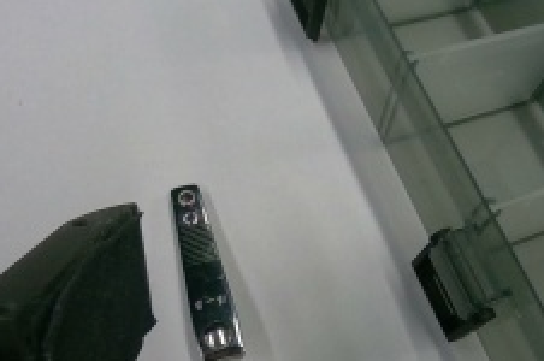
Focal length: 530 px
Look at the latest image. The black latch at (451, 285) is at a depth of 139 millimeters.
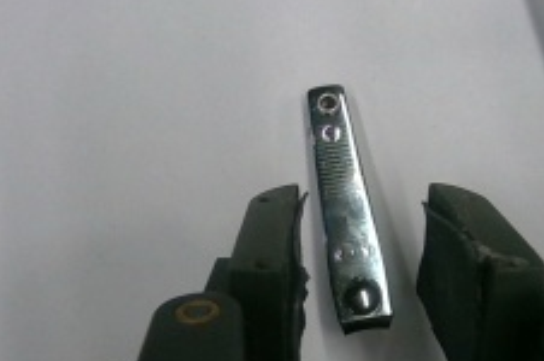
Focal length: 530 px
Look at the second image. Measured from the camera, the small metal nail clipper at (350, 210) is 115 millimeters away.
